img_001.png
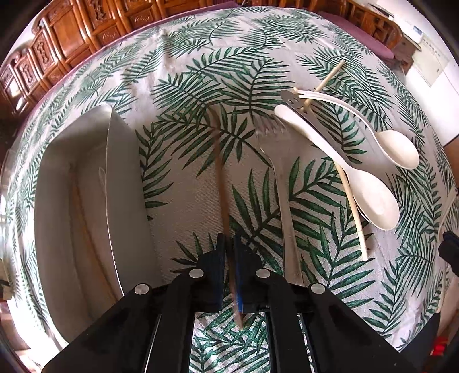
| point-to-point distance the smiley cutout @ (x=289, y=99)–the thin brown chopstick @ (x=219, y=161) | 9.5cm. |
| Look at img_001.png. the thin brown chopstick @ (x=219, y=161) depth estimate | 14.8cm. |
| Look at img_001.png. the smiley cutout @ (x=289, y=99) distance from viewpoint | 14.9cm. |
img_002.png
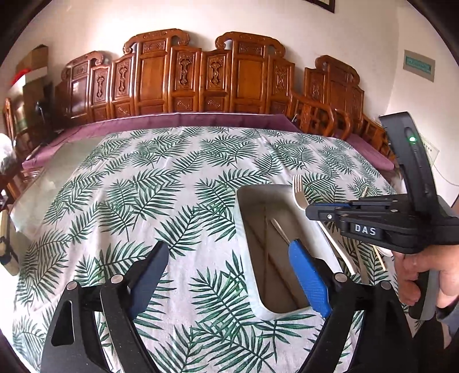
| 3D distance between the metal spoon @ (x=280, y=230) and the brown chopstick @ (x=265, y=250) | 5.1cm. |
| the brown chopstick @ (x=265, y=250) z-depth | 26.7cm. |
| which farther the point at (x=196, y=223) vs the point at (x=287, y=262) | The point at (x=196, y=223). |
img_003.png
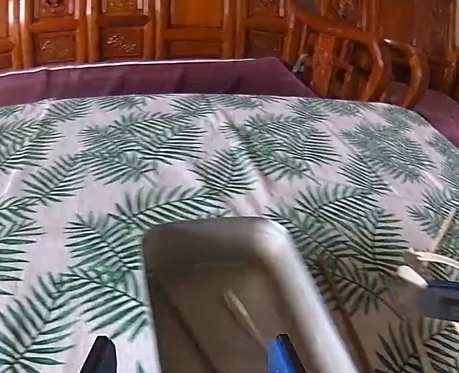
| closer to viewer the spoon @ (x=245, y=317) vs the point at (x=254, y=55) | The spoon @ (x=245, y=317). |
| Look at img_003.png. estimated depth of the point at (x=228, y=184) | 46.2cm. |
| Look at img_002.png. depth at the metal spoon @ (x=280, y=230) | 29.8cm. |
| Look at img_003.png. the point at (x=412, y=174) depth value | 57.0cm. |
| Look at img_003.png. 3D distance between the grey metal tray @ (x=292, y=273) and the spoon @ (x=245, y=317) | 5.3cm. |
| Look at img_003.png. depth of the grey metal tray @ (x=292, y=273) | 30.5cm. |
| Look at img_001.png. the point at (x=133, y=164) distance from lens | 13.8cm. |
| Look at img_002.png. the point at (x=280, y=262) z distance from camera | 25.2cm. |
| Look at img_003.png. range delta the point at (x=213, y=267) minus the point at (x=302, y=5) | -100.3cm. |
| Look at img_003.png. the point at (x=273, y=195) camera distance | 45.5cm. |
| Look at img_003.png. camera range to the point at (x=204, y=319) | 29.7cm. |
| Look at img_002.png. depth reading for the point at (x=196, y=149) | 48.7cm. |
